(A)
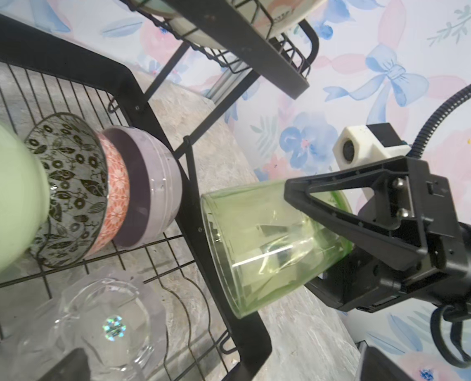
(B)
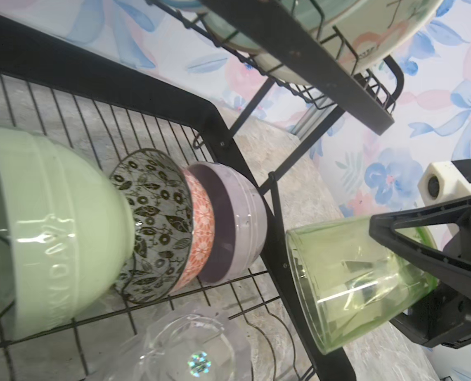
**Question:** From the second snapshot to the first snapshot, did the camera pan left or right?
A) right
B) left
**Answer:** A

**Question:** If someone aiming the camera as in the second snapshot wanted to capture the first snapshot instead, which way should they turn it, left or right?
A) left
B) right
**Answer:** B

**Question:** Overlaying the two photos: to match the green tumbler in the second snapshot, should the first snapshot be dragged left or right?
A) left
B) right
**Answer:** B

